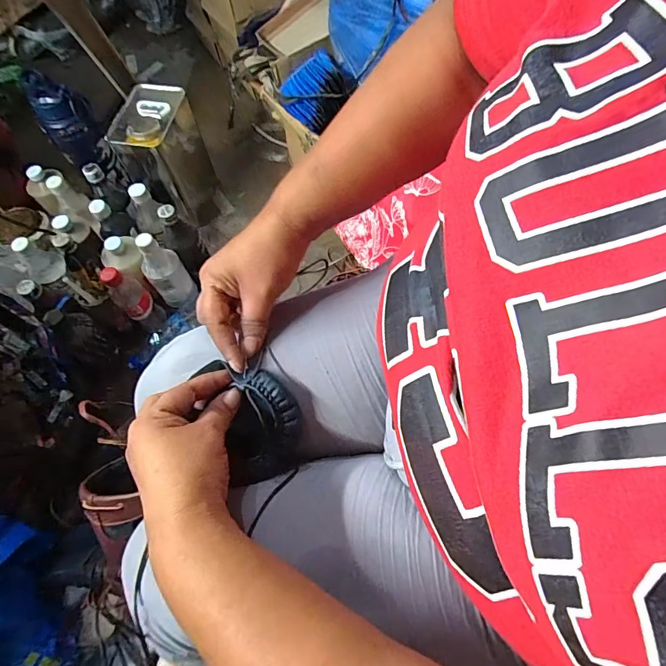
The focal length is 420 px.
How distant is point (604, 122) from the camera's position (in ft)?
0.475

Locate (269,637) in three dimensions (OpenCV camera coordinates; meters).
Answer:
(-0.029, 0.141, 0.196)

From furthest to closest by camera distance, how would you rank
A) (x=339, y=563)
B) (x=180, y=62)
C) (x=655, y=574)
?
1. (x=180, y=62)
2. (x=339, y=563)
3. (x=655, y=574)

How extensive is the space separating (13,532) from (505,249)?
0.755 m

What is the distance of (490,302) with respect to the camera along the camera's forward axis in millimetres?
171

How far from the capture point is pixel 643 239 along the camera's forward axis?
13.8 centimetres

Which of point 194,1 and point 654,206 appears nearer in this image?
point 654,206

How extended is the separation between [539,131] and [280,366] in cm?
24.7

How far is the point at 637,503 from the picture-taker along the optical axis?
0.396 ft

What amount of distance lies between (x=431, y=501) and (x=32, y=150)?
137.1 cm

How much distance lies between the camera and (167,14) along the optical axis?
127.4cm

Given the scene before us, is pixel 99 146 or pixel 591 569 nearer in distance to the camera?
pixel 591 569

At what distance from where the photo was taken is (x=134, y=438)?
278 millimetres

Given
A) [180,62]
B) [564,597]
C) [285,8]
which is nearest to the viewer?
[564,597]

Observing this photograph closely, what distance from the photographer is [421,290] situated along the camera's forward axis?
0.244 meters

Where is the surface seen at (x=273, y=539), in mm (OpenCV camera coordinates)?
(-41, 143, 294)

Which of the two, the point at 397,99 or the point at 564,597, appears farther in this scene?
the point at 397,99

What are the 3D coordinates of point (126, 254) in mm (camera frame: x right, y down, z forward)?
(-371, -141, 762)

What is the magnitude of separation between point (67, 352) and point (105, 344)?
62 millimetres

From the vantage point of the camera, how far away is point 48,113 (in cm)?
75.0

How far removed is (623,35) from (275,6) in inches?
40.54

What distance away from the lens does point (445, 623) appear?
275 millimetres

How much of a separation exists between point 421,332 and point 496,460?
0.089 meters
